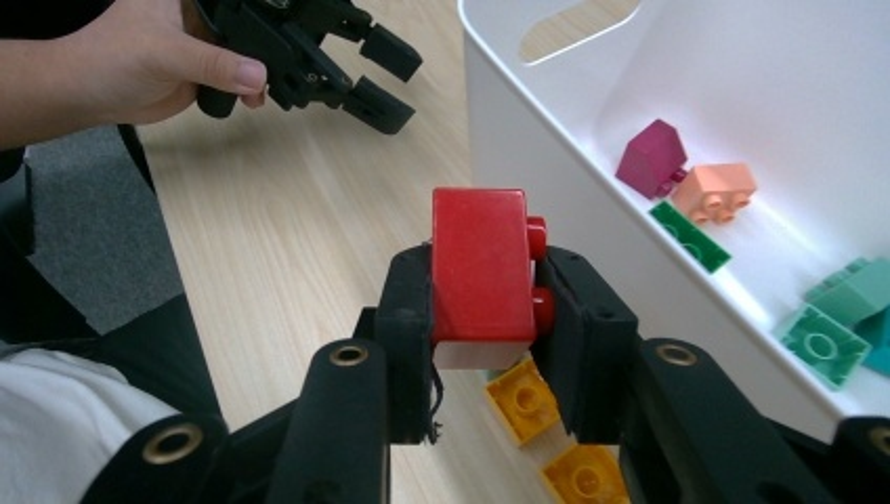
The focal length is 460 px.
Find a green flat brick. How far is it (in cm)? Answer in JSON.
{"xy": [691, 236], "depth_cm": 25.4}
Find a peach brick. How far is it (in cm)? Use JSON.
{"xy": [716, 190], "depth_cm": 25.6}
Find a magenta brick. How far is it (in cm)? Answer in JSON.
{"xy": [653, 158], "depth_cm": 27.5}
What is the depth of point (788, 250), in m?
0.27
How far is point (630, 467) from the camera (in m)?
0.07
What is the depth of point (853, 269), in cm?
23.6
